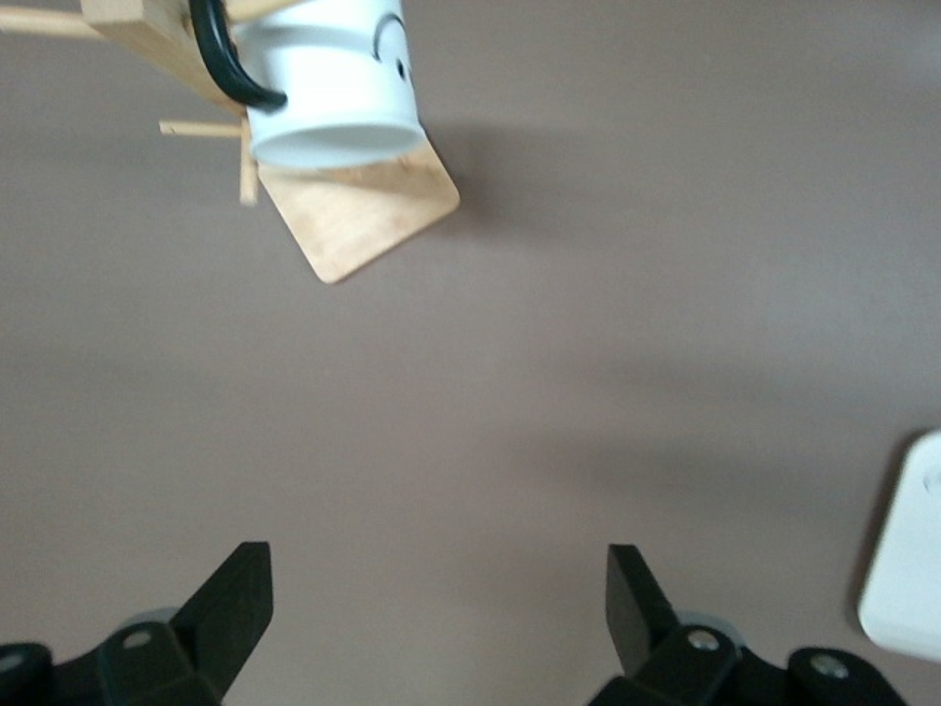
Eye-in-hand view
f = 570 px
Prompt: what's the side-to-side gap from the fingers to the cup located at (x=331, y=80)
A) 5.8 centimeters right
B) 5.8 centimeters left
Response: B

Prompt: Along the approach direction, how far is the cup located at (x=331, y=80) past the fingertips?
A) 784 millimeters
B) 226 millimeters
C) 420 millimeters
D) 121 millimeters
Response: D

